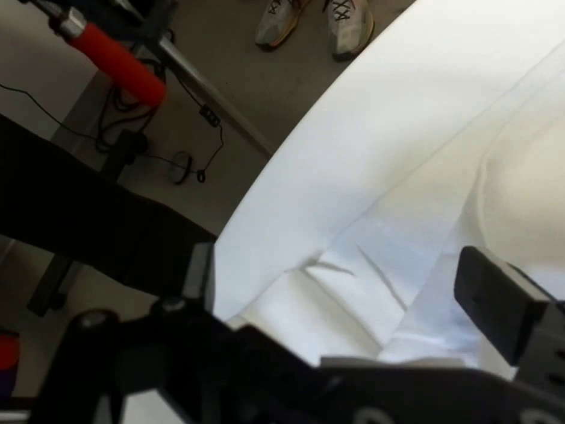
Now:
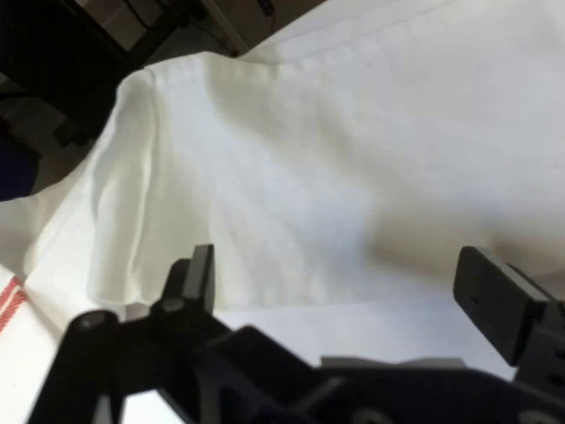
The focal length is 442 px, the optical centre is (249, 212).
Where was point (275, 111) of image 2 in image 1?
[352, 170]
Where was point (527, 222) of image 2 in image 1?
out of view
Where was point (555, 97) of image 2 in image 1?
out of view
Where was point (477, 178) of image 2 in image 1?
out of view
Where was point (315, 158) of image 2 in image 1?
[422, 197]
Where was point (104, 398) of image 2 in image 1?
on the gripper
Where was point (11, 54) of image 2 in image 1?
[30, 218]
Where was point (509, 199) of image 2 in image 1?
out of view
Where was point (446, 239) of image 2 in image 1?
out of view
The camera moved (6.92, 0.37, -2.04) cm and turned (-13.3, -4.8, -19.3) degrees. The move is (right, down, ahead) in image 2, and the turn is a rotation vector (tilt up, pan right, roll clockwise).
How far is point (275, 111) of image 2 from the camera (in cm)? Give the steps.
Match in image 1: (352, 170)
Lens distortion: small
Without the rotation = (352, 170) rotated by (13.3, 4.8, 19.3) degrees = (423, 108)
Shift in x = 423 − 275 = 148 px
Pixels from centre = 423 − 249 = 174 px
Depth = (focal length × move right − pixels from centre × move ahead) / shift = (442 × 6.92 − 174 × (-2.04)) / 148 = (3058.64 − (-354.96)) / 148 = 3413.6 / 148 = 23.1 cm
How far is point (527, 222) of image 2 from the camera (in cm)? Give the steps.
Match in image 1: out of view, so can't triangulate
Depth by eye ≈ 16.5 cm
